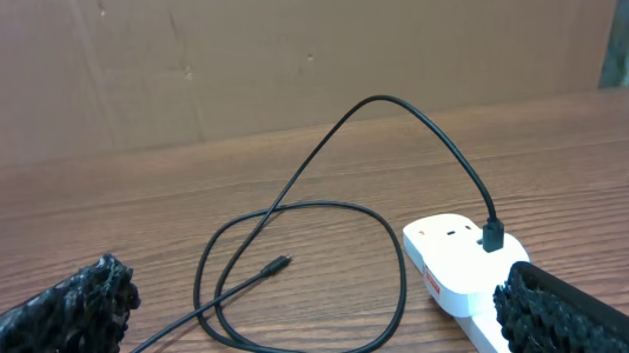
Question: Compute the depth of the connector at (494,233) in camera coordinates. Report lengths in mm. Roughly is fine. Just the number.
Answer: 257

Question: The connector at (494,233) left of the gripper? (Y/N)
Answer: N

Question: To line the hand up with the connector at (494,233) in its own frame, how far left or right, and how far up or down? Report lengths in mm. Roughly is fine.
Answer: 116 to the right, 93 down

